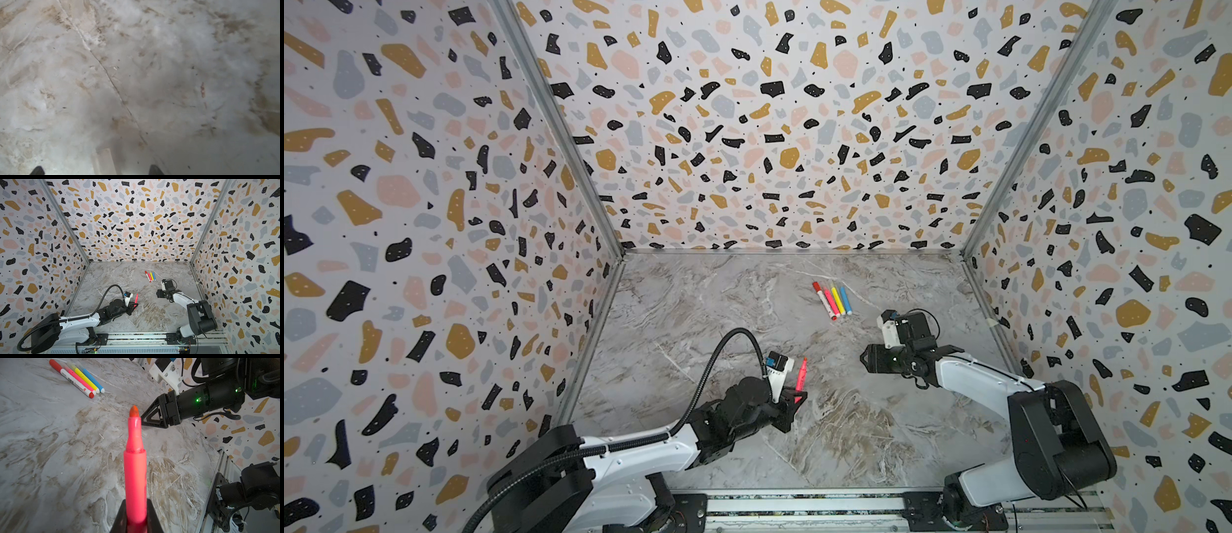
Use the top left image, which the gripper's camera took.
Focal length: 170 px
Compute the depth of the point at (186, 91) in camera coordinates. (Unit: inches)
Somewhere near 5.2 in.
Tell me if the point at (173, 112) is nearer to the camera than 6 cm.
no
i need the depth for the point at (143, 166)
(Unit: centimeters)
I'd say 13.1 cm.
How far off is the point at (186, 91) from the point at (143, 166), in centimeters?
About 5.8 cm, straight-line.
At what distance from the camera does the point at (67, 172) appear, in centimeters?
Somewhere near 13.3 cm.
